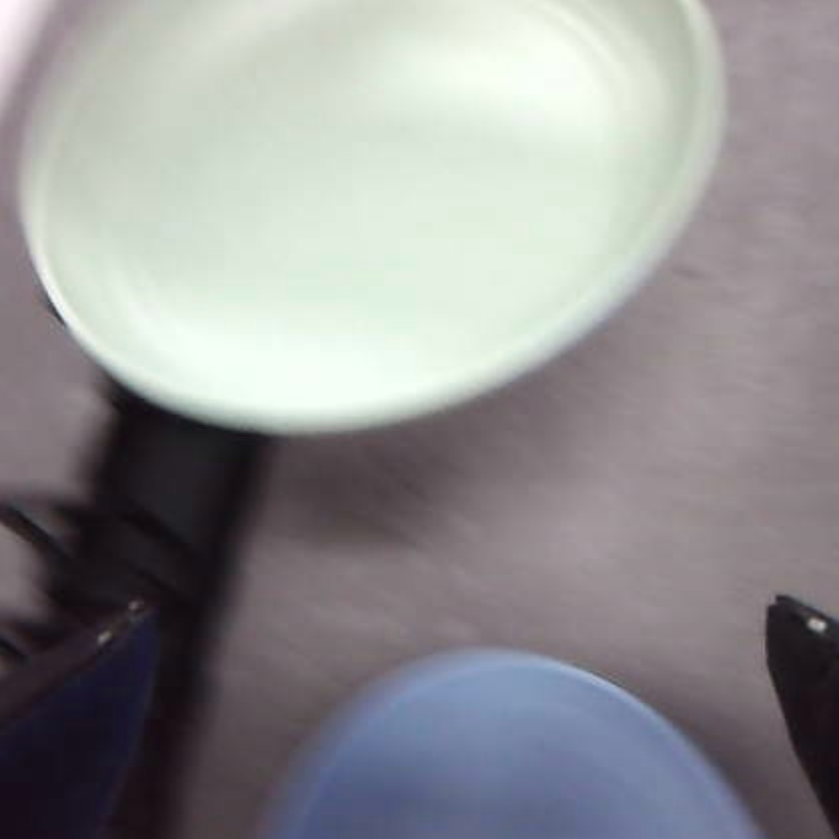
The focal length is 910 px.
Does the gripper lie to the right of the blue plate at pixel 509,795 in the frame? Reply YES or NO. NO
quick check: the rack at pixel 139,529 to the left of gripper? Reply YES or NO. YES
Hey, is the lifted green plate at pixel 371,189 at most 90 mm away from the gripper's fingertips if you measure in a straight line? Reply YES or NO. NO
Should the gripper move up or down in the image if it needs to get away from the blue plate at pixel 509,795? up
